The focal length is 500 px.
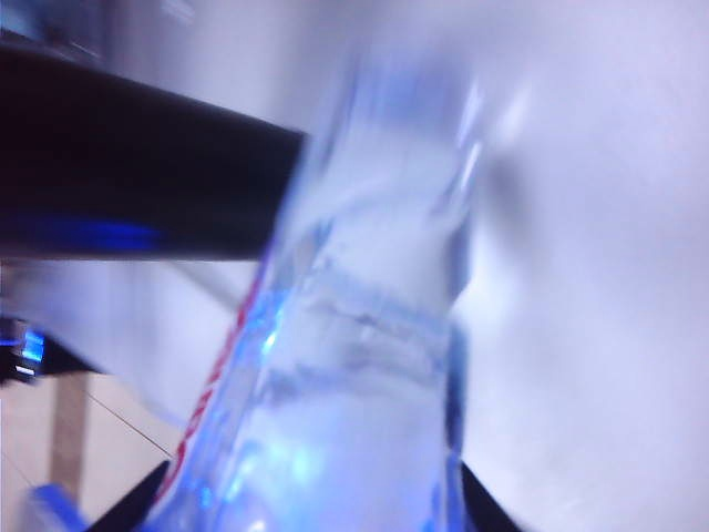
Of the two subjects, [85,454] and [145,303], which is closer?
[145,303]

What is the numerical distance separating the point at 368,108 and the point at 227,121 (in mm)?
67

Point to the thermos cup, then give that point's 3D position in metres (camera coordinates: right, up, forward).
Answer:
[134, 178], at (-0.071, 0.027, 0.159)

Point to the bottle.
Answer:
[355, 378]

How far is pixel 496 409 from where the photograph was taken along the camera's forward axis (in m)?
0.204

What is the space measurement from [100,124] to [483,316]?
0.152m

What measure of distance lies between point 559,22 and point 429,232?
90mm

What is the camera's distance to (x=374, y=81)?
0.230m

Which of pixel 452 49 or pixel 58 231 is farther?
pixel 452 49

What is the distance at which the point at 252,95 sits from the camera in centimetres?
28.2

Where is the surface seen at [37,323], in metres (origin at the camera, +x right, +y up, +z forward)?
(-0.293, -0.053, 0.457)

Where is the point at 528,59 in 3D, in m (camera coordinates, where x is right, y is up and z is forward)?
(0.063, 0.077, 0.189)

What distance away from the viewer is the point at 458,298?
211mm

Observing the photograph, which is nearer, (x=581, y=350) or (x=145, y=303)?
(x=581, y=350)

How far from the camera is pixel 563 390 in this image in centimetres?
18.9

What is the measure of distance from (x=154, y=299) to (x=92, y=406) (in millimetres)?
1556

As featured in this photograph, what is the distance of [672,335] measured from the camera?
0.167m

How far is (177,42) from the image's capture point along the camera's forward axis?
0.320m

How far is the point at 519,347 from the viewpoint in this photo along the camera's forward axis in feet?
0.649
